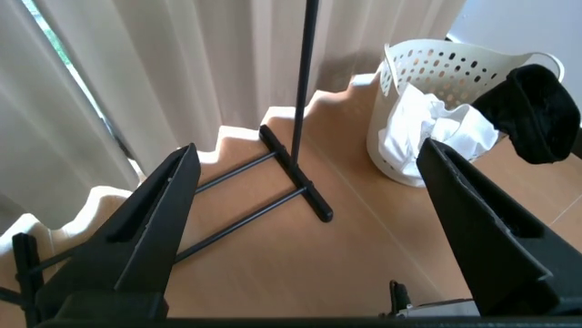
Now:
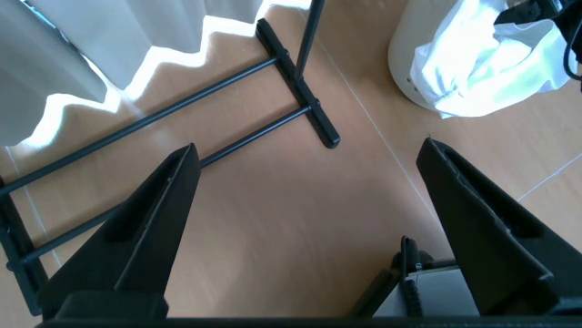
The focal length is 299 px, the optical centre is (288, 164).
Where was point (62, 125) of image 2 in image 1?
[97, 213]
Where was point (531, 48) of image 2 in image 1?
[459, 122]
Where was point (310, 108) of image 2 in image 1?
[305, 189]
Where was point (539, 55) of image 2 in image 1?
[467, 126]
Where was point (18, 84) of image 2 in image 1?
[75, 176]
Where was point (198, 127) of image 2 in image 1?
[211, 209]
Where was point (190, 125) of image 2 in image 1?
[204, 207]
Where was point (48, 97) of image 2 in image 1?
[92, 188]
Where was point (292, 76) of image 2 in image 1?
[289, 165]
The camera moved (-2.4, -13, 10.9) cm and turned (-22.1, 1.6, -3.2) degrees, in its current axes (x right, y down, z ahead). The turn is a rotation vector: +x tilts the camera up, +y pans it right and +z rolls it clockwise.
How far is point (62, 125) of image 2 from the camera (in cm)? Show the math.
In image 1: (97, 213)
Lens distortion: small
Corrected for the turn = (97, 213) rotated by (22.1, -1.6, 3.2) degrees = (82, 84)
Parallax in y = 84 - 125 = -41 px
Pixels from centre = 84 - 164 = -80 px
Depth = (focal length × move down - pixels from centre × move ahead) / parallax = (299 × (-13) - (-80) × 10.9) / (-41) = (-3887 - (-872)) / (-41) = -3015 / (-41) = 73.5 cm
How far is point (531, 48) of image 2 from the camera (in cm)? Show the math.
In image 1: (459, 122)
Lens distortion: small
Corrected for the turn = (459, 122) rotated by (22.1, -1.6, 3.2) degrees = (476, 4)
Parallax in x = 476 - 531 = -55 px
Pixels from centre = 476 - 288 = 188 px
Depth = (focal length × move right - pixels from centre × move ahead) / parallax = (299 × (-2.4) - 188 × 10.9) / (-55) = (-717.6 - 2049.2) / (-55) = -2766.8 / (-55) = 50.3 cm
